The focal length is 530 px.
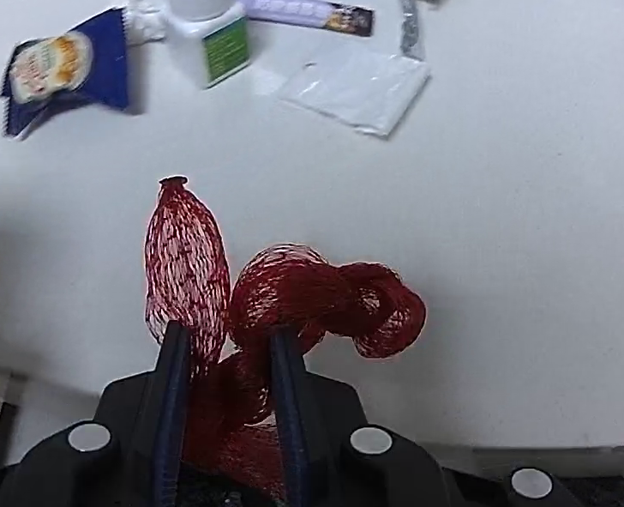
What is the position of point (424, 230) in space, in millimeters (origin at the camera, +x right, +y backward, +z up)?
(57, -261, 11)

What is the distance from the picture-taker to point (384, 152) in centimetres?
28.1

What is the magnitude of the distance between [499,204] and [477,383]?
3.77 inches

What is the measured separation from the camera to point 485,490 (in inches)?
2.98

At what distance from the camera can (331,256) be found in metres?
0.253

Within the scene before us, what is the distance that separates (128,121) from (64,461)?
0.837 ft

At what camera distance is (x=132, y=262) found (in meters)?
0.249

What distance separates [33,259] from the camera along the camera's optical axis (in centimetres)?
24.7

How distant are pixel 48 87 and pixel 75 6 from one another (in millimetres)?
127

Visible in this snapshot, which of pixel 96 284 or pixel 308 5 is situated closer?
pixel 96 284

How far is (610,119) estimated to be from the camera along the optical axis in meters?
0.299

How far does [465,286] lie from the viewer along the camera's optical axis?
0.249m

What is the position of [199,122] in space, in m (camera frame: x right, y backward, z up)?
(-0.063, -0.287, 0.074)

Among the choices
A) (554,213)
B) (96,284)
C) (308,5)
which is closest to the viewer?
(96,284)

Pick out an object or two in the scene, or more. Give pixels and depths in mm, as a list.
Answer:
- desk (522,251): 258 mm

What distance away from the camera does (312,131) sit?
28.6 centimetres

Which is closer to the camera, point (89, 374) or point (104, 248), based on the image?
point (89, 374)

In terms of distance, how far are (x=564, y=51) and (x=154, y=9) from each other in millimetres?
294
